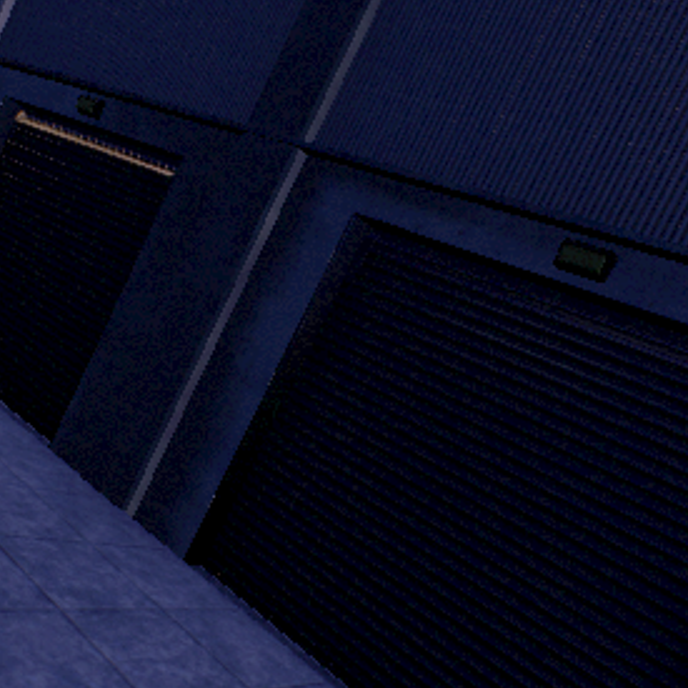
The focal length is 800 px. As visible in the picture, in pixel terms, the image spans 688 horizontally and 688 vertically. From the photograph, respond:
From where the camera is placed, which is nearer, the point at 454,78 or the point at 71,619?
the point at 71,619

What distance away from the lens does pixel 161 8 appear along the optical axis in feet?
39.2

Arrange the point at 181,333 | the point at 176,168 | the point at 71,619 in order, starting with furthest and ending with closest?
the point at 176,168, the point at 181,333, the point at 71,619

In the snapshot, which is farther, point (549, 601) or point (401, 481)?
point (401, 481)

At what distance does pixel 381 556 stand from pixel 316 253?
3.46m

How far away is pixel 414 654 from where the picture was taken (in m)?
7.82

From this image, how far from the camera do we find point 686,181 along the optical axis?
24.5ft

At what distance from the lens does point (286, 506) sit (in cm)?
899

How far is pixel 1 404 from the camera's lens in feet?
39.2

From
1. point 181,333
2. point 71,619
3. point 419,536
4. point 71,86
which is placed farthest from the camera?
point 71,86

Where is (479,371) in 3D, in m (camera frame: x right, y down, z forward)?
(1.32, 0.30, 8.29)

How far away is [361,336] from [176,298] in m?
2.50

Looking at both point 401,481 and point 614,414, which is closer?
point 614,414

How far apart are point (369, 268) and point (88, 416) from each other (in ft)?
14.2

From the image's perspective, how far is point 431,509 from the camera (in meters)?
8.14

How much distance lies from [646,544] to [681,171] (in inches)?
128

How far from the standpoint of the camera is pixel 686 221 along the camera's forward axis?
7.36 m

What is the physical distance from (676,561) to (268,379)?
14.7 feet

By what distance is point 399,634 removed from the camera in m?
7.95

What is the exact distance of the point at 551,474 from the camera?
7.66 metres

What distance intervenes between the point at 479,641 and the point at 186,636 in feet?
8.99

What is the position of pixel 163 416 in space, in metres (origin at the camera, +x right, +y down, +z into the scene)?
(-2.22, 0.90, 9.54)

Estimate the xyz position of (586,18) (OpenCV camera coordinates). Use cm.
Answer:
(232, -315, 838)
